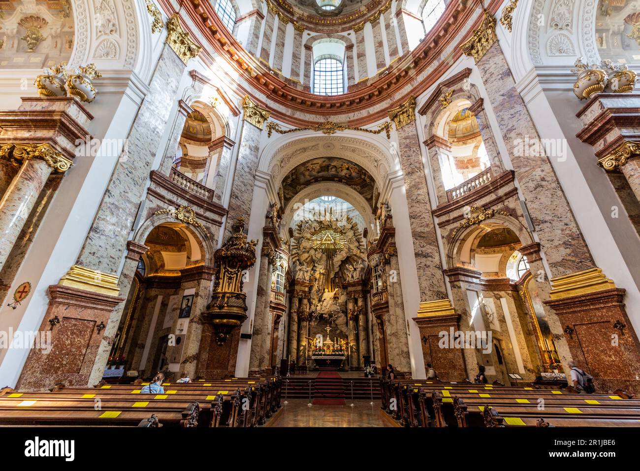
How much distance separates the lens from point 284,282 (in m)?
16.8

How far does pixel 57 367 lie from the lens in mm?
4855

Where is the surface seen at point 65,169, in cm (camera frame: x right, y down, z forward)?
(-529, -138, 570)

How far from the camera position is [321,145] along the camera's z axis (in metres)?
14.0

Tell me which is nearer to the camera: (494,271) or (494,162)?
(494,162)

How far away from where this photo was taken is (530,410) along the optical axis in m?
2.94

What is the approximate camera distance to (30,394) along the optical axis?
3674 millimetres

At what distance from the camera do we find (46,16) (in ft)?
26.3

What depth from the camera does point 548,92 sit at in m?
6.93

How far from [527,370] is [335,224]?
13.9 metres

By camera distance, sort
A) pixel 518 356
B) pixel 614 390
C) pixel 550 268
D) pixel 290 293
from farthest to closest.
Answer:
pixel 290 293 > pixel 518 356 > pixel 550 268 > pixel 614 390

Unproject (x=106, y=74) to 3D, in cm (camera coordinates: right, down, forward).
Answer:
(-561, -423, 721)

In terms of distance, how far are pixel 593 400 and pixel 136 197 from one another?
943 centimetres

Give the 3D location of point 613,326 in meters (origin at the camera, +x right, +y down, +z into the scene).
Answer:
(5.29, 1.64, 4.95)

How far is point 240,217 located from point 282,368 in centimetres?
1076

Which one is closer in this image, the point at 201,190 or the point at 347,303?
the point at 201,190

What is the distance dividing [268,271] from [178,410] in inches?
328

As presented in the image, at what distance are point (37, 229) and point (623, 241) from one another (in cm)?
1123

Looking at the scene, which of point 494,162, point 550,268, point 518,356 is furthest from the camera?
point 518,356

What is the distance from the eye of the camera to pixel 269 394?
22.4 feet

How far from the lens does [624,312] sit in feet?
16.1

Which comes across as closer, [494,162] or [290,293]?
[494,162]

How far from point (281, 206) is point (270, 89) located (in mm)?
5796
